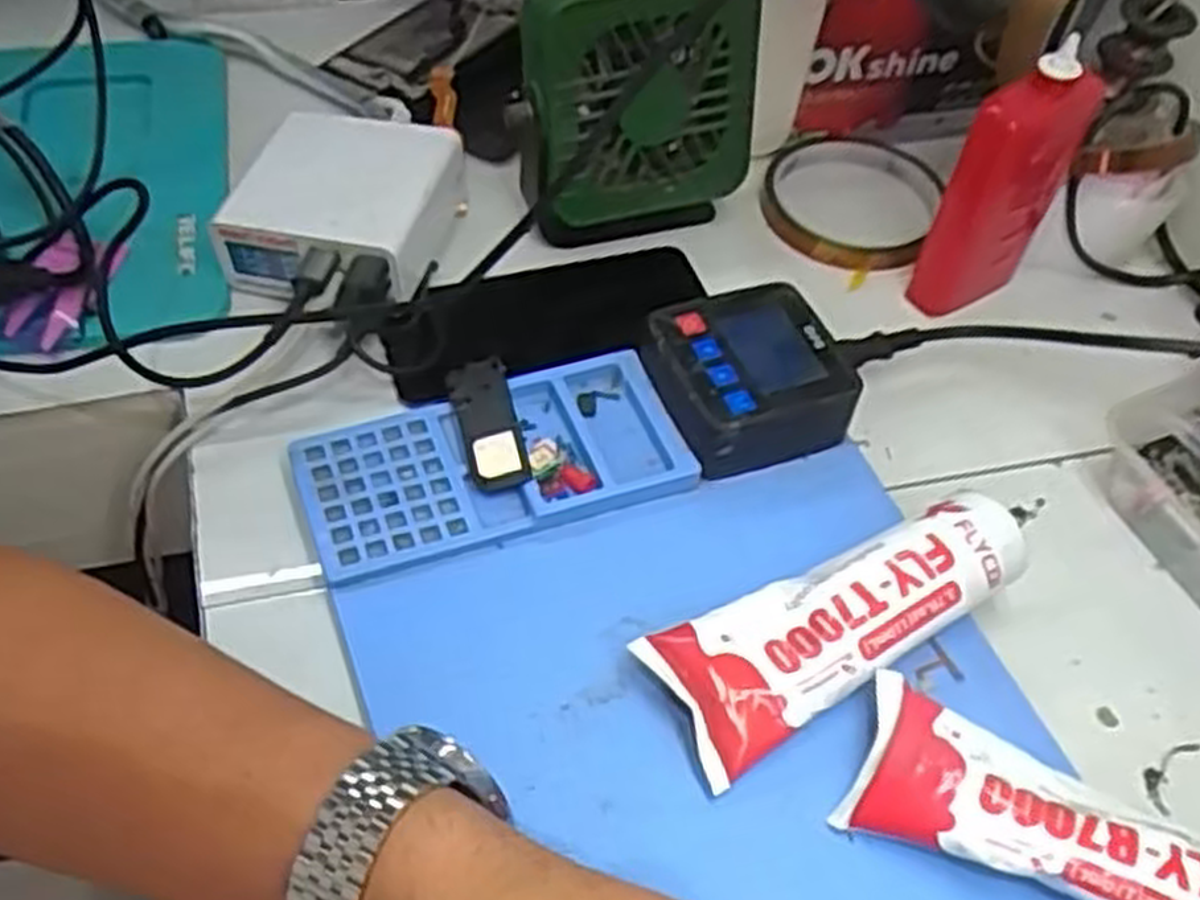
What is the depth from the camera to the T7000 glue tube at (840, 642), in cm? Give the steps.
Edges: (679, 703), (1040, 501)
Physical size across the view ≈ 14.5 cm
Size in pixels = sqrt((1040 - 679)^2 + (703 - 501)^2) = 414 px
Focal length ≈ 1040 px
Depth = focal length * physical size / size in pixels = 1040 * 14.5 / 414 = 36.4 cm
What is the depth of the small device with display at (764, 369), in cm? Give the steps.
Edges: (674, 423), (856, 369)
Physical size across the view ≈ 7.8 cm
Size in pixels = sqrt((856 - 674)^2 + (423 - 369)^2) = 190 px
Depth = focal length * physical size / size in pixels = 1040 * 7.8 / 190 = 42.7 cm
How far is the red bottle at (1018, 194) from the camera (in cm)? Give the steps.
Edges: (1075, 37), (933, 317)
Physical size across the view ≈ 13.6 cm
Size in pixels = sqrt((1075 - 933)^2 + (317 - 37)^2) = 314 px
Depth = focal length * physical size / size in pixels = 1040 * 13.6 / 314 = 45.0 cm
